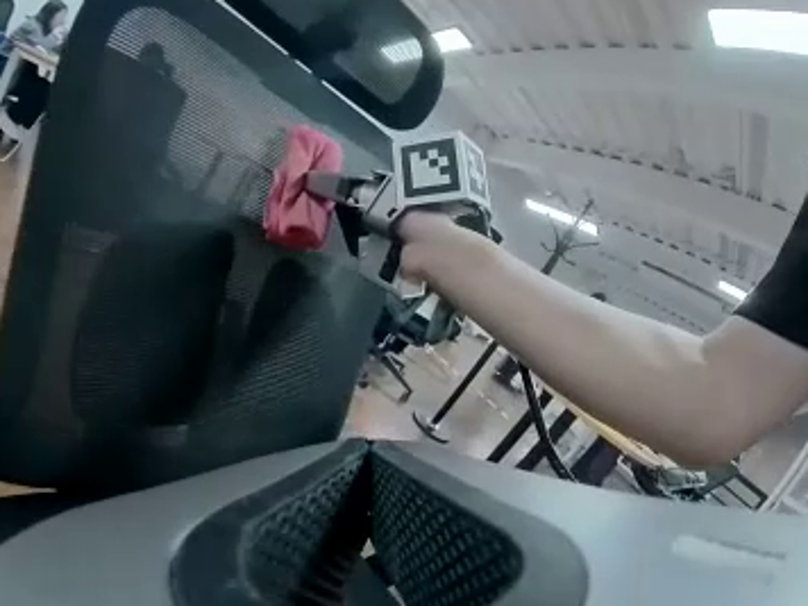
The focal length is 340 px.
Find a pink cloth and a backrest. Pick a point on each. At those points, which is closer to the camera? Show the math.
Pink cloth: pixel (296, 216), depth ~ 35.6 cm
Backrest: pixel (164, 346), depth ~ 29.4 cm
Comparison: 29.4 < 35.6
Answer: backrest
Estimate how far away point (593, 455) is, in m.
1.606
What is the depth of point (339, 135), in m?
0.398
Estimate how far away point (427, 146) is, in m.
0.295
